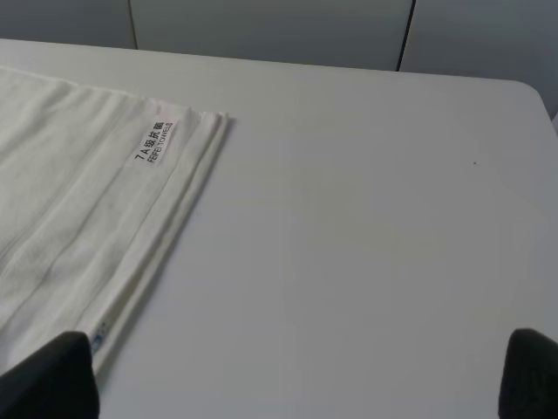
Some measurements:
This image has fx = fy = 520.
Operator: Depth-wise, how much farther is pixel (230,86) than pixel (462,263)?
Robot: 15.1 cm
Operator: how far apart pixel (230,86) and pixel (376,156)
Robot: 18.8 cm
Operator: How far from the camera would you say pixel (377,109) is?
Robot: 58.7 cm
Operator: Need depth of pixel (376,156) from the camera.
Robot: 53.4 cm
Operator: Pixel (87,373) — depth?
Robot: 11.6 cm
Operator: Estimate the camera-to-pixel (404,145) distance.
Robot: 54.8 cm
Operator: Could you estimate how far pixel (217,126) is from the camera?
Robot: 54.6 cm
